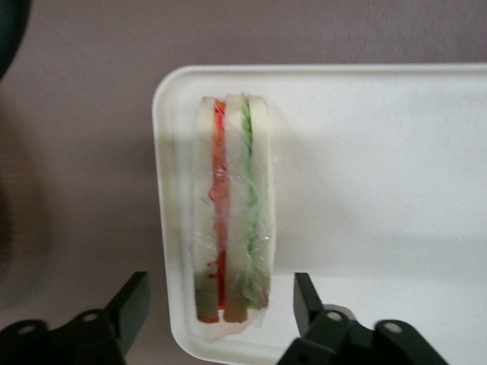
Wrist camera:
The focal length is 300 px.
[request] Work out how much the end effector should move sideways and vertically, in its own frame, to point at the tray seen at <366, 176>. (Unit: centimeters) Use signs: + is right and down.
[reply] 10.1, -5.0
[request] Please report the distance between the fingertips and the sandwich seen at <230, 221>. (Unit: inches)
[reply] 1.3
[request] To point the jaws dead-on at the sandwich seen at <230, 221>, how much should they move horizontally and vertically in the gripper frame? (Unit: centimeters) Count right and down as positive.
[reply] 0.4, -3.0
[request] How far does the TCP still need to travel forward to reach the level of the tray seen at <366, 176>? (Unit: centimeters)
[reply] 6.2
